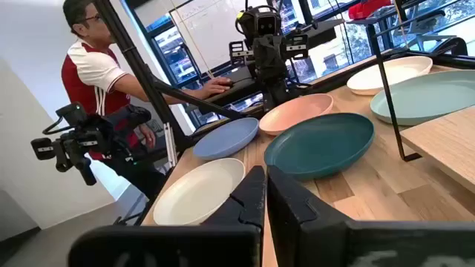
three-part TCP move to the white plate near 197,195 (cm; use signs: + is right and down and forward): -10.7, 24.2, 33.2
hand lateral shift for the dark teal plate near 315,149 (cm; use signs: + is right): 12.9
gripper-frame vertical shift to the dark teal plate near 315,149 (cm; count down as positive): 13.6
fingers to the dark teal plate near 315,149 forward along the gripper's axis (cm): 33.0
